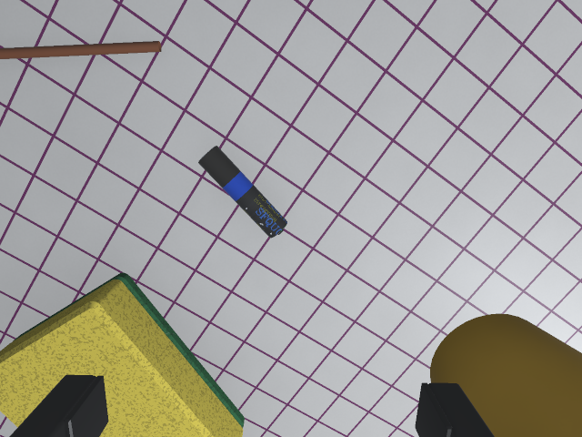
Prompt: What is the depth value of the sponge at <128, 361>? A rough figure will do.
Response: Approx. 14 cm

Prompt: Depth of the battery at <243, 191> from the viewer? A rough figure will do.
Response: Approx. 14 cm

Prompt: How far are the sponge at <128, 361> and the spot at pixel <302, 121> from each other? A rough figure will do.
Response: Approx. 12 cm

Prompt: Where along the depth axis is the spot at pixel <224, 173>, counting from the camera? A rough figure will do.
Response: Approx. 14 cm

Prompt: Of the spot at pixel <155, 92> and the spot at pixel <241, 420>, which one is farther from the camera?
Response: The spot at pixel <241, 420>

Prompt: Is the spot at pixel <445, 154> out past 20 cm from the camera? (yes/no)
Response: No

